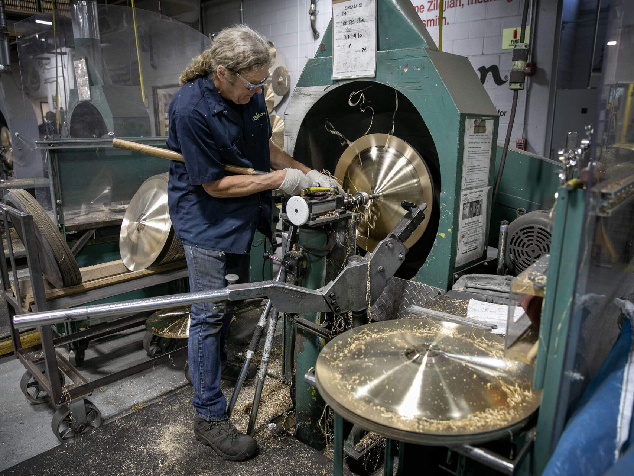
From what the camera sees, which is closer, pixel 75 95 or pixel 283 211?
pixel 283 211

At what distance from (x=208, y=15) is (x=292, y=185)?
20.5 feet

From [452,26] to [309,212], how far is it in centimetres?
362

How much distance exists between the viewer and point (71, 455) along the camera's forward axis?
1.79 metres

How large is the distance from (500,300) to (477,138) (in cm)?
60

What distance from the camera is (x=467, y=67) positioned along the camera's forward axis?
1726 millimetres

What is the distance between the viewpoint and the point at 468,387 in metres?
0.97

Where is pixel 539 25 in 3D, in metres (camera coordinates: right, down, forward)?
(1.92, -1.83, 3.75)

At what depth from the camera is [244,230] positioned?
1.86 m

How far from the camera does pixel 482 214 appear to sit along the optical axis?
1794mm

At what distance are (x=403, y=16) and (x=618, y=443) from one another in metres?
1.47

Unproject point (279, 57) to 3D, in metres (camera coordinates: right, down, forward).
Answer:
(-0.50, -2.41, 5.92)

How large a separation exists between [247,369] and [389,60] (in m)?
1.34

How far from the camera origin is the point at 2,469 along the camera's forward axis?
1878 mm

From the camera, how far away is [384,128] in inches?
83.4

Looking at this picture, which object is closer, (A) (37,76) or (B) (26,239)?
(B) (26,239)

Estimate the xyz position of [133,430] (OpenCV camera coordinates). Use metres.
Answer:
(-0.80, 0.84, 1.97)

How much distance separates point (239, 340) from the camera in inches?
115

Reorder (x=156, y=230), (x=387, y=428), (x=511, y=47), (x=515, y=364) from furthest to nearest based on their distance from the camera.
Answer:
(x=511, y=47) → (x=156, y=230) → (x=515, y=364) → (x=387, y=428)

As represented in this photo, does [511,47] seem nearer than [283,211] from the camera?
No

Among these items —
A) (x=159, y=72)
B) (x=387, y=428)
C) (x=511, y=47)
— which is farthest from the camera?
(x=159, y=72)

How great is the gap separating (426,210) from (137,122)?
317cm

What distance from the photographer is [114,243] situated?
312 cm
